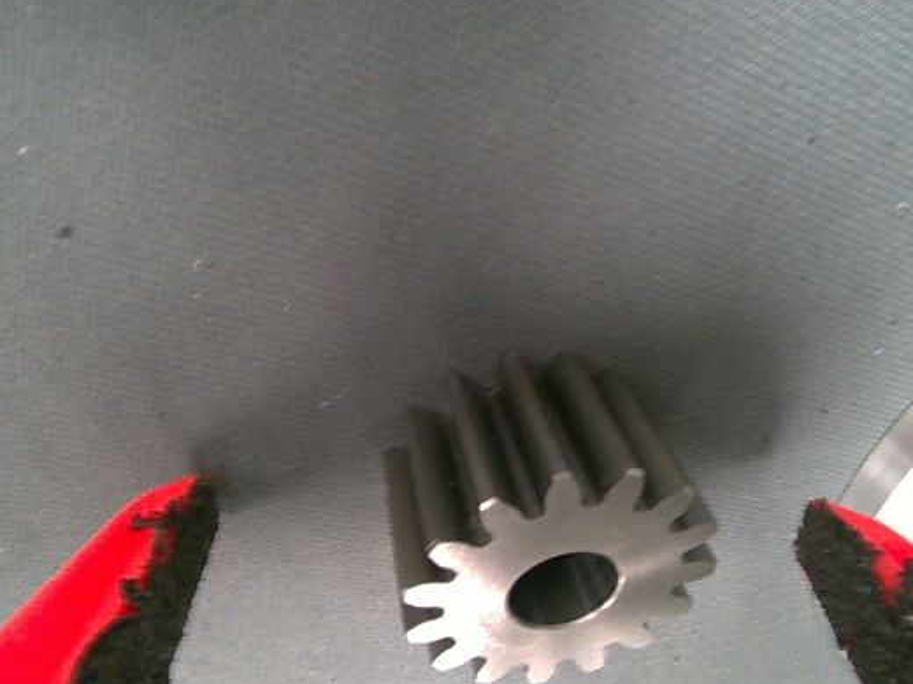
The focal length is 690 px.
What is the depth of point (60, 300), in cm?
7.8
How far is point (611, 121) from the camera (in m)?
0.077
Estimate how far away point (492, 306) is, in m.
0.088
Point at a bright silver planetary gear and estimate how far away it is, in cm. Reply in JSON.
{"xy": [550, 527], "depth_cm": 7.8}
